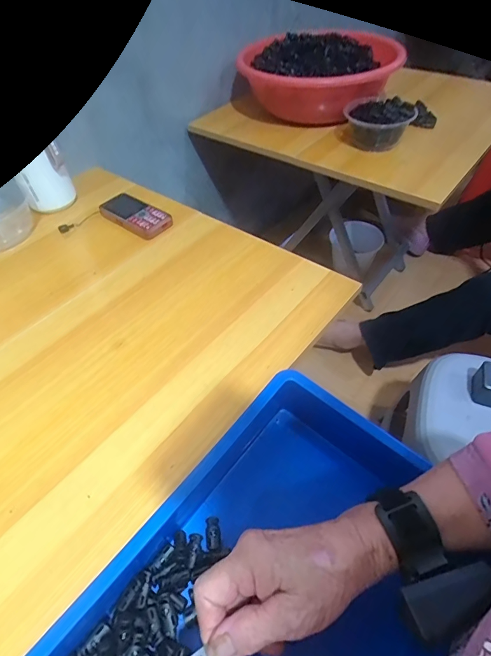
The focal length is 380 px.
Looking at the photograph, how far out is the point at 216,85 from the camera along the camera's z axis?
95.6 centimetres

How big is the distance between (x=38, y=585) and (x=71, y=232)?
0.509 meters

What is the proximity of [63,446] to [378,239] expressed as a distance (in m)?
1.180

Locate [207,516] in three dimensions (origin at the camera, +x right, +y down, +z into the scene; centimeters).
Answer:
(-3.8, 18.8, 38.1)

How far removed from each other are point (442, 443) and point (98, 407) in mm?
494

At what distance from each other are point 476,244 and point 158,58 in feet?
3.668

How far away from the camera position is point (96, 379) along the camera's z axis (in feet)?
1.428

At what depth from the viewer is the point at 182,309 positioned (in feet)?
1.651

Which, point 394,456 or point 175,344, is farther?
point 175,344

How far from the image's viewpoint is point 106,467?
36.5 cm

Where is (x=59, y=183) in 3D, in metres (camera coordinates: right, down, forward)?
(-0.316, -0.245, 0.646)

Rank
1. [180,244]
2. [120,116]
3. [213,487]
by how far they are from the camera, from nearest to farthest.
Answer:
[213,487], [180,244], [120,116]

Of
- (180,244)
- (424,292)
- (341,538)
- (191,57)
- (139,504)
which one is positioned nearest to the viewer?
(341,538)

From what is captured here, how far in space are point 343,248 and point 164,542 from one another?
0.936 metres

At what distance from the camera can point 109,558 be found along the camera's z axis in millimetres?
314

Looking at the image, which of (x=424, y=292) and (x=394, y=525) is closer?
(x=394, y=525)

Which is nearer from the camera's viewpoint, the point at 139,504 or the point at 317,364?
the point at 139,504

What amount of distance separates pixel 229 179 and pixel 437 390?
1019 millimetres

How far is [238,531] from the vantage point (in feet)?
1.231

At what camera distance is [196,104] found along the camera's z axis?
93.1 cm

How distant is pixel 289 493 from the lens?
40.2cm

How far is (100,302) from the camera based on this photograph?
514 millimetres

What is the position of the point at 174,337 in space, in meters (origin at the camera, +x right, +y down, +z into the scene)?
(-0.088, 0.011, 0.472)
